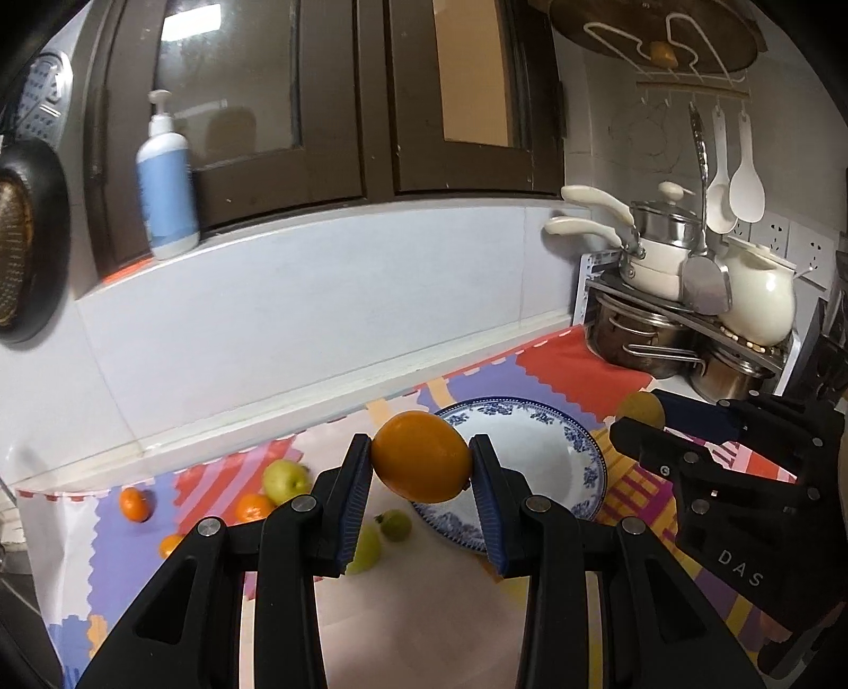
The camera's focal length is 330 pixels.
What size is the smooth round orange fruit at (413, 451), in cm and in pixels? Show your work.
Real size ~ 3.4 cm
Edge pixels: (385, 423), (457, 494)
Size in pixels = sqrt((457 - 385)**2 + (494 - 423)**2) = 101 px
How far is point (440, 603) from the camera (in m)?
0.204
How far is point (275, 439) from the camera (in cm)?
36.2
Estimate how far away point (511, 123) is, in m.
0.430
